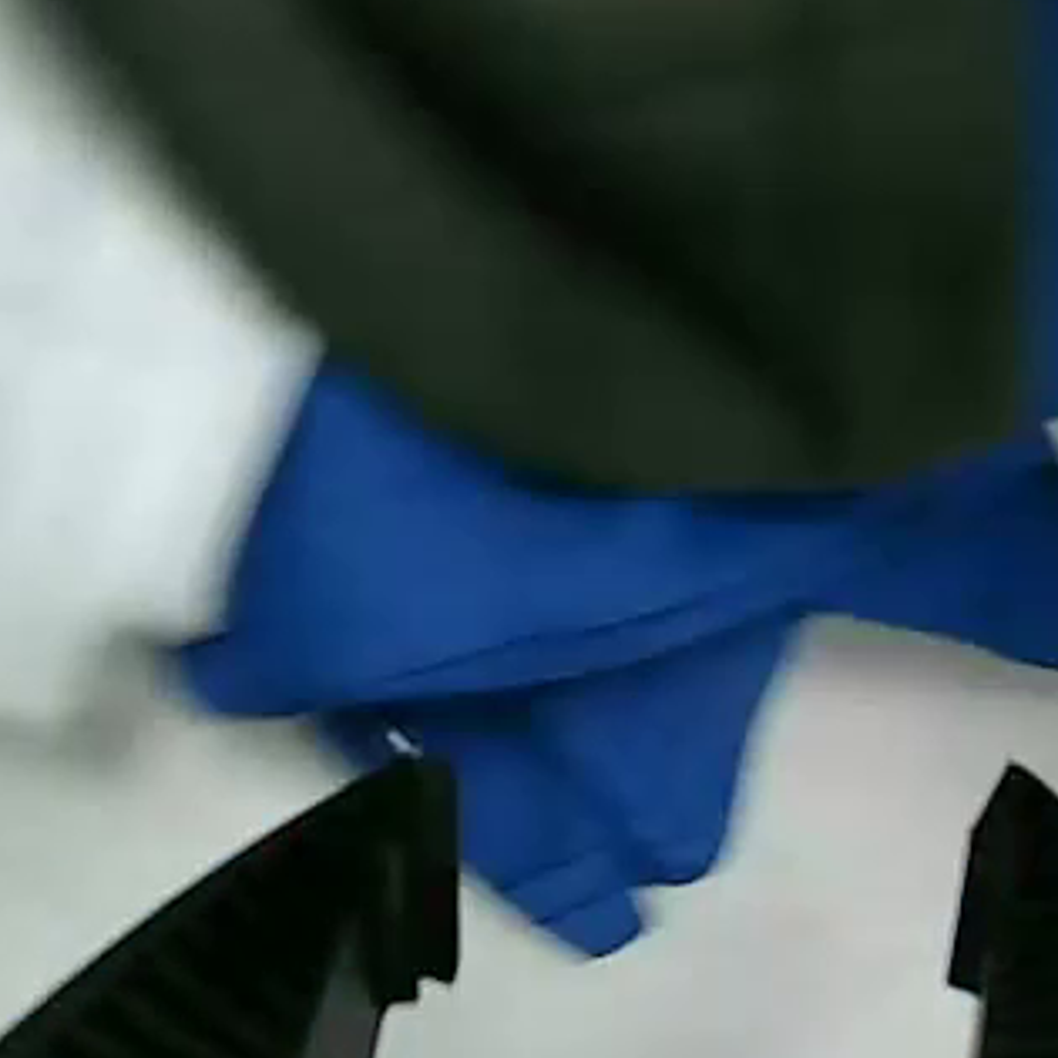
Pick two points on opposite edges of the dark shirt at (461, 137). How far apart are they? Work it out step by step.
Physical size: about 9.9 cm
Edges: (146, 137), (1026, 137)
Size in pixels = 1026 - 146 = 880 px
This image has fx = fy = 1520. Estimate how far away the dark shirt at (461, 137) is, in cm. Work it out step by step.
Distance from the camera = focal length * physical size / size in pixels = 1520 * 9.9 / 880 = 17.1 cm
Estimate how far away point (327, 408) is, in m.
0.189
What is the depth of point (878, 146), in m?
0.171
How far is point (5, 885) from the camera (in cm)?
21.9
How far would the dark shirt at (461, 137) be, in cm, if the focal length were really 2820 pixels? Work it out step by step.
Distance from the camera = focal length * physical size / size in pixels = 2820 * 9.9 / 880 = 31.7 cm
